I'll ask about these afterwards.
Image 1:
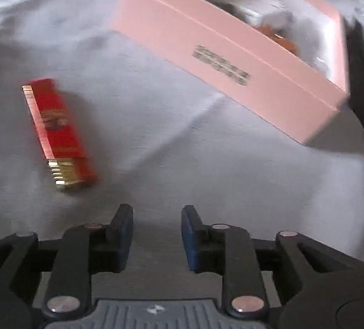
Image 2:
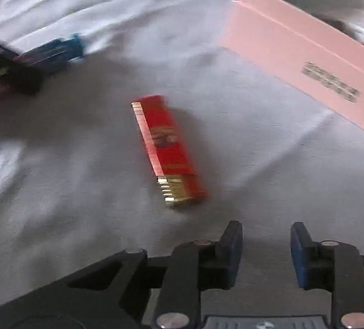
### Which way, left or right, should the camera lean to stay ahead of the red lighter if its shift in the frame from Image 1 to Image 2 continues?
right

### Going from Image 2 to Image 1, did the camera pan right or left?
right

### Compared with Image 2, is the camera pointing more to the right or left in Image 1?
right

